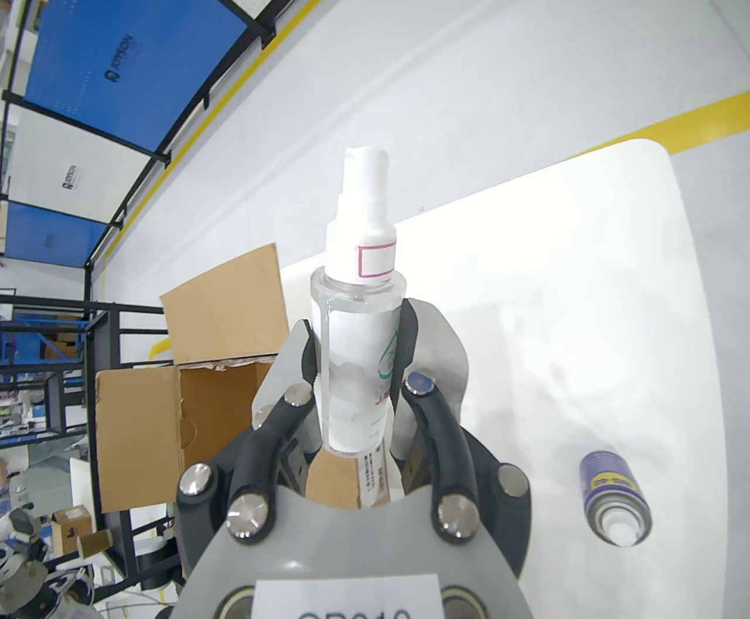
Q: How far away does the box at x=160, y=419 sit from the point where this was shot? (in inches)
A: 18.0 inches.
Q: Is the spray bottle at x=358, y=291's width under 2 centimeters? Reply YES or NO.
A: NO.
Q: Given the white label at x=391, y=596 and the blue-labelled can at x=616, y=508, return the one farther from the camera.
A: The blue-labelled can.
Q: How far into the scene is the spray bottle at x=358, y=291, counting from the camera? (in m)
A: 0.097 meters.
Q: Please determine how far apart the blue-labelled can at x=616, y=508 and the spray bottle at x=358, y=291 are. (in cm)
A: 24.4 centimeters.
